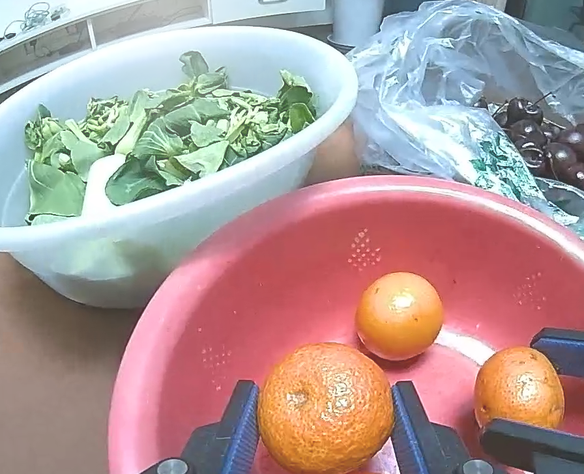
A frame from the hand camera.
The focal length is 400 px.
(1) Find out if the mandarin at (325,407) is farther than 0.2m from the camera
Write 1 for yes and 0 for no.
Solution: 0
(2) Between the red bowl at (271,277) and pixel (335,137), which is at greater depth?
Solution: pixel (335,137)
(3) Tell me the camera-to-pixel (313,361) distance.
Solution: 0.106m
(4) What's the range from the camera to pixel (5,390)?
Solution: 0.156m
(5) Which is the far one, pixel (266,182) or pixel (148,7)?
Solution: pixel (148,7)
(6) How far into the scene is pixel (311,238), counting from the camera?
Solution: 0.156m
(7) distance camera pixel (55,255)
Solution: 0.131m
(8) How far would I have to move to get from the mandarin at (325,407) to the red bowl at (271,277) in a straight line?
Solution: 0.064m
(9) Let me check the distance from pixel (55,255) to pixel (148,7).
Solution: 1.863m
